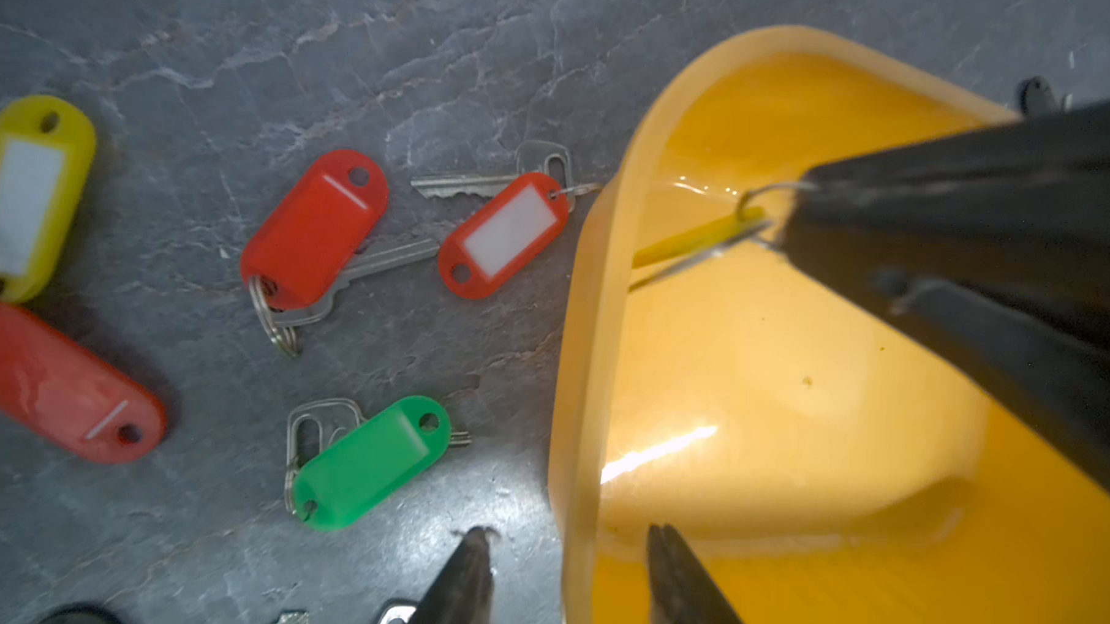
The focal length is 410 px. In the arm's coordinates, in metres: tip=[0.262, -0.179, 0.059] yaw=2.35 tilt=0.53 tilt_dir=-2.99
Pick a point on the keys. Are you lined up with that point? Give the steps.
Keys: at (372, 462)
Going straight down, the gripper lands at: (570, 543)
Error right in the image ~ -0.047 m
Error up in the image ~ 0.005 m
Image right, in the arm's axes = (cos(yaw), sin(yaw)) = (cos(2.35), sin(2.35)) = (-0.703, 0.711)
Image up, in the arm's axes = (-sin(yaw), cos(yaw)) = (-0.711, -0.703)
Move = error right * image right + error up * image up = -0.047 * (-0.703, 0.711) + 0.005 * (-0.711, -0.703) = (0.029, -0.037) m
Target = tip + move = (0.262, -0.179) + (0.029, -0.037) = (0.291, -0.216) m
Length of the move = sqrt(0.029**2 + (-0.037)**2) = 0.047 m
Lined up (within 0.02 m)? 0.047 >= 0.02, so no
